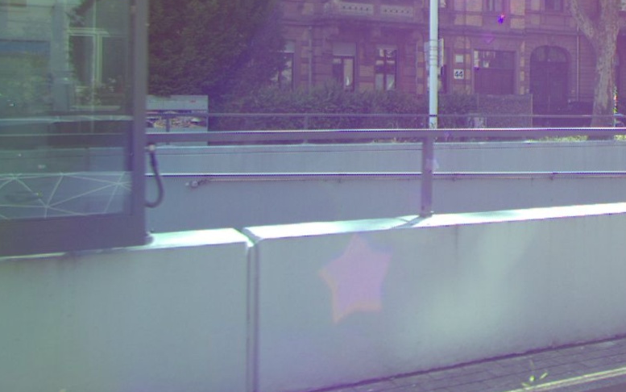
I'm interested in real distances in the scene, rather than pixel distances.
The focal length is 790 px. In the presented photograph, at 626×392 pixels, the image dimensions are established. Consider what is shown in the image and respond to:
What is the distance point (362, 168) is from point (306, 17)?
21.0 metres

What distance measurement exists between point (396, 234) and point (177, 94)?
1386 centimetres

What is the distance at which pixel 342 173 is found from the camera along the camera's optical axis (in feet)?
40.6

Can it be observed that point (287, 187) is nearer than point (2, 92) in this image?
No

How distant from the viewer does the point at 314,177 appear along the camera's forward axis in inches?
483

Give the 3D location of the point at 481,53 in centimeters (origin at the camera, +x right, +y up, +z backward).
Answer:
(842, 680, -3885)

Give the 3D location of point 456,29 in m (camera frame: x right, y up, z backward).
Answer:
(6.43, 7.18, -34.96)

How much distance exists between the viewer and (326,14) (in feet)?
103

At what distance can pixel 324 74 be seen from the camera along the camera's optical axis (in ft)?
108

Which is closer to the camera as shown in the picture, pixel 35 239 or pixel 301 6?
pixel 35 239

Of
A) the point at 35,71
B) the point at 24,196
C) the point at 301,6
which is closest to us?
the point at 35,71

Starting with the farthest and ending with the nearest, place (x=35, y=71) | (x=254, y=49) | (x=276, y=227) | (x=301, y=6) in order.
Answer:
(x=301, y=6) → (x=254, y=49) → (x=276, y=227) → (x=35, y=71)

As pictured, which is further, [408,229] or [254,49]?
[254,49]

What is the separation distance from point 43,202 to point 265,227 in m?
2.92

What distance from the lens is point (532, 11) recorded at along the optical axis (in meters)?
36.3

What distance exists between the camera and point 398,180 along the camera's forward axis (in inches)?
502

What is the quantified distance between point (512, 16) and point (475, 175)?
24.8 m

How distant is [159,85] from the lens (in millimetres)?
24711

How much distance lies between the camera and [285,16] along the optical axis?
3206 centimetres

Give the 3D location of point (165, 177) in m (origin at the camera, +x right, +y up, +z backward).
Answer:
(-1.98, 0.26, -11.59)

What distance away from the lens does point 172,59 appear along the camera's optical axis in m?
24.6

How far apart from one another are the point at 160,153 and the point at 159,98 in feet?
45.1

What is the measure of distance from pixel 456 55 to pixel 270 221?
25.0 meters
